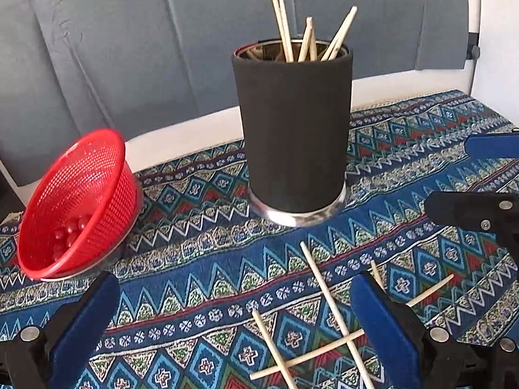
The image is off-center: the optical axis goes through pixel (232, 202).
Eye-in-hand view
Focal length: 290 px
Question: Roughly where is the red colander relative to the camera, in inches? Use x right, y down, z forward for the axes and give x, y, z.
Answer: (-7.3, -0.6, 13.5)

